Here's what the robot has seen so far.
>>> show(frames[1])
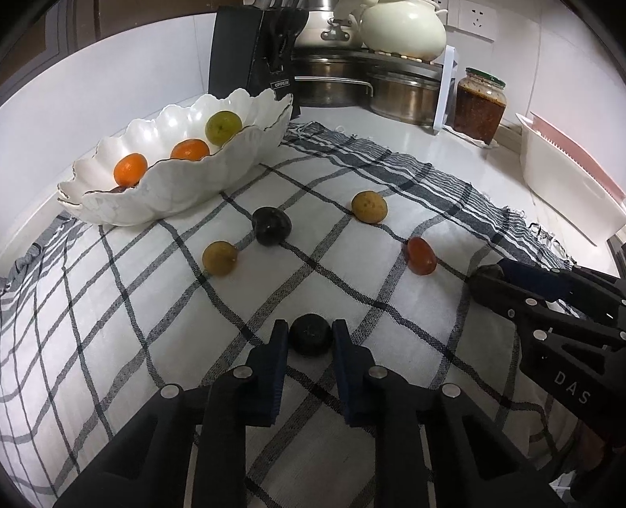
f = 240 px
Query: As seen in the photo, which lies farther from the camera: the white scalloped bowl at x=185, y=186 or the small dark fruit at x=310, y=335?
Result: The white scalloped bowl.
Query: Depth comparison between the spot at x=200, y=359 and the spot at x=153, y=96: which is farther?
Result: The spot at x=153, y=96.
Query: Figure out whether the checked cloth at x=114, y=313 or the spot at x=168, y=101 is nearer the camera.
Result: The checked cloth at x=114, y=313.
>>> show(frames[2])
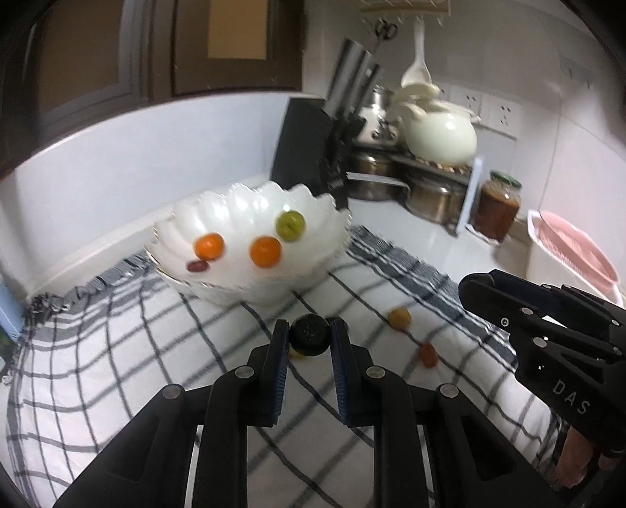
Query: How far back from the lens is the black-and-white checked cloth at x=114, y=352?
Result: 20.1cm.
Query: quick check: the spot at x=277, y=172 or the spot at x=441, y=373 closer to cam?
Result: The spot at x=441, y=373.
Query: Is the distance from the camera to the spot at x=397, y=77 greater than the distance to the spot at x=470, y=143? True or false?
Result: True.
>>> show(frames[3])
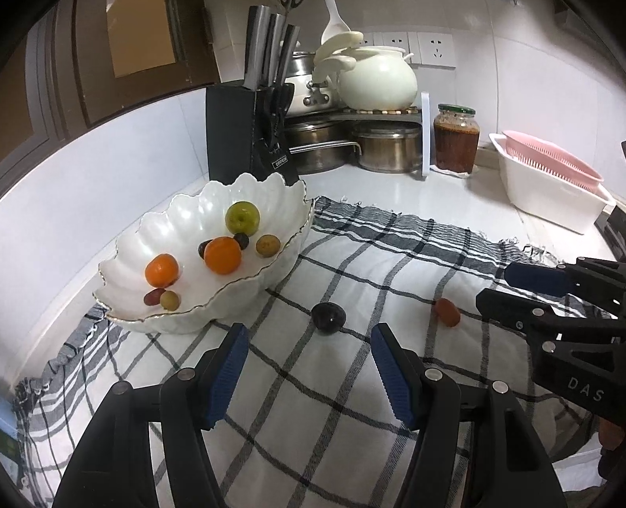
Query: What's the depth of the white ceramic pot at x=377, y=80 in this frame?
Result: 32.8cm.
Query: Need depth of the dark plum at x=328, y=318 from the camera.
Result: 19.1cm.
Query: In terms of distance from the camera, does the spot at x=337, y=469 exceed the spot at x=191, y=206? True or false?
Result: False.
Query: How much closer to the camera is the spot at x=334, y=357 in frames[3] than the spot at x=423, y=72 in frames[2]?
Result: 20.7cm.
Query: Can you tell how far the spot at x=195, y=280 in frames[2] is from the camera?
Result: 29.7cm.
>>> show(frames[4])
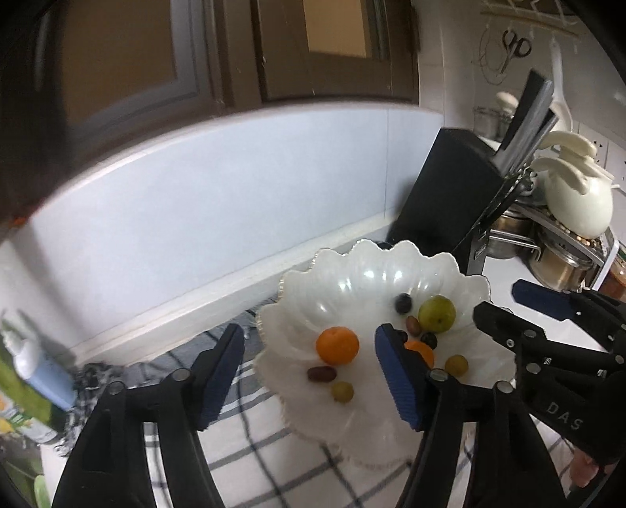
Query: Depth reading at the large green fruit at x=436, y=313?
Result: 25.2cm.
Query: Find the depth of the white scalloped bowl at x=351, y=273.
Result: 32.7cm.
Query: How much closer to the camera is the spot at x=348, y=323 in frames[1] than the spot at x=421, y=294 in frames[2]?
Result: 17.4cm.
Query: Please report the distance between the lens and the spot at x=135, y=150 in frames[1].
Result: 26.6cm.
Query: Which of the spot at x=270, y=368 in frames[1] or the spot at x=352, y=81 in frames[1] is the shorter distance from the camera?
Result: The spot at x=270, y=368 in frames[1].
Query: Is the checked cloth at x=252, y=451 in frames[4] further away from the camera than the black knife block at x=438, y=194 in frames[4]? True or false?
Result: False.
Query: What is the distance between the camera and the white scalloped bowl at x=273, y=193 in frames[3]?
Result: 33.5cm.
